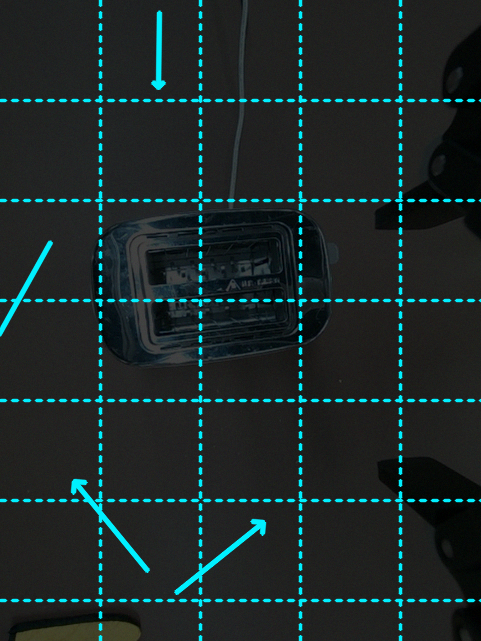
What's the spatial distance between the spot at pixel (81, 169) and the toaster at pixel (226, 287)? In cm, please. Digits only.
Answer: 30.2
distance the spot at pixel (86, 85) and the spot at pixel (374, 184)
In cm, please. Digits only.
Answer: 44.5
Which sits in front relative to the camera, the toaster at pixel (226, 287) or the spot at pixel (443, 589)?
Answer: toaster at pixel (226, 287)
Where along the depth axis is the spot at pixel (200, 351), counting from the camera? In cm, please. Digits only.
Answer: 40.1
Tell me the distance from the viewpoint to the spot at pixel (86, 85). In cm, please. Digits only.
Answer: 53.3
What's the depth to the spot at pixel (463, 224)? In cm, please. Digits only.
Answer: 63.7
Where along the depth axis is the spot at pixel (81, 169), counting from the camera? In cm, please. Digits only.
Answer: 53.8
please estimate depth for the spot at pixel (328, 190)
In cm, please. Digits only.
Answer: 59.6
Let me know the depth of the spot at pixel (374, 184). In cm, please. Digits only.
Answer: 60.8
